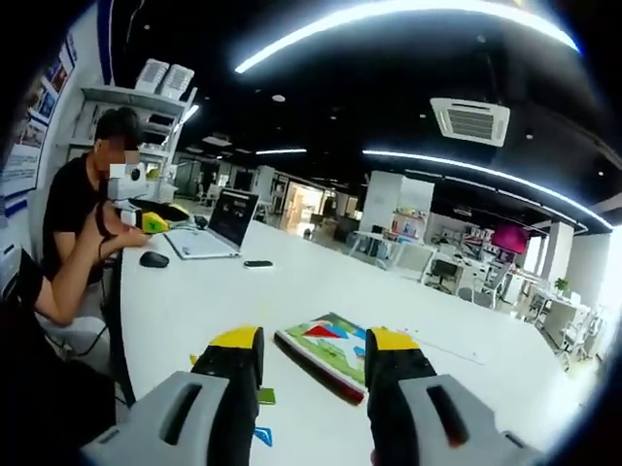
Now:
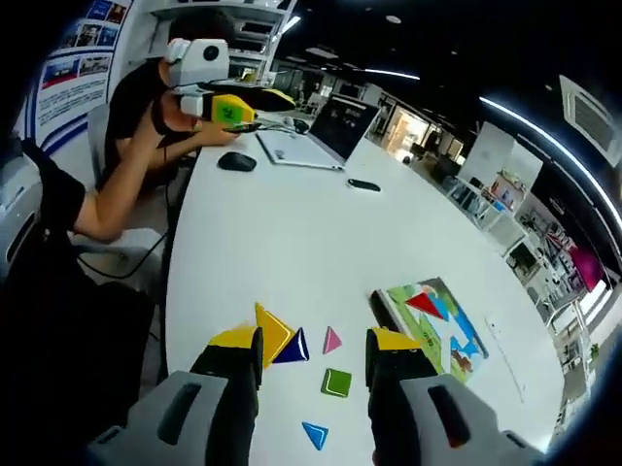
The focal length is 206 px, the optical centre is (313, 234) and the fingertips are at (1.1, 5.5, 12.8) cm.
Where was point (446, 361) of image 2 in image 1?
[353, 362]
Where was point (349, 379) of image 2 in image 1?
[272, 392]
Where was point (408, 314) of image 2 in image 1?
[307, 341]
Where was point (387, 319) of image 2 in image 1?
[290, 349]
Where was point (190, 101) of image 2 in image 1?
[127, 215]
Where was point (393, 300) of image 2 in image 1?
[291, 335]
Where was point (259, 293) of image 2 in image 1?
[190, 349]
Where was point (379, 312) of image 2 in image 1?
[283, 345]
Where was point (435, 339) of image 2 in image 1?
[338, 351]
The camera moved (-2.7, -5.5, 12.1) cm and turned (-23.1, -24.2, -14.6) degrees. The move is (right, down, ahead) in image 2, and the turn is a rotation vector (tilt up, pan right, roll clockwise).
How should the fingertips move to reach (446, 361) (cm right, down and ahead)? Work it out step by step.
Same point in image 1: (353, 362)
Lens distortion: too large to triangulate
Estimated depth ≈ 20.4 cm
Right of the camera ≈ 18.9 cm
Down from the camera ≈ 18.1 cm
Offset = (right, down, depth) - fingertips = (18.9, 18.1, 20.4) - (1.1, 5.5, 12.8) = (17.8, 12.6, 7.6) cm
Is that point where the fingertips would close? no
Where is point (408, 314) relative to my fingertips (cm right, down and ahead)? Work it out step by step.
Same point in image 1: (307, 341)
Lens distortion: large, but it mostly cancels out here
Corrected for the turn = (307, 341) rotated by (23.1, 24.2, 14.6) degrees = (378, 259)
Parallax in y = 259 - 314 = -55 px
Pixels from centre = 259 - 234 = 25 px
Depth = (focal length * move down - pixels from centre * move ahead) / parallax = (206 * (-5.5) - 25 * 12.1) / (-55) = (-1133 - 302.5) / (-55) = -1435.5 / (-55) = 26.1 cm
Right of the camera ≈ 13.9 cm
Down from the camera ≈ 11.6 cm
Offset = (right, down, depth) - fingertips = (13.9, 11.6, 26.1) - (1.1, 5.5, 12.8) = (12.8, 6.1, 13.3) cm
Is that point where the fingertips would close? no
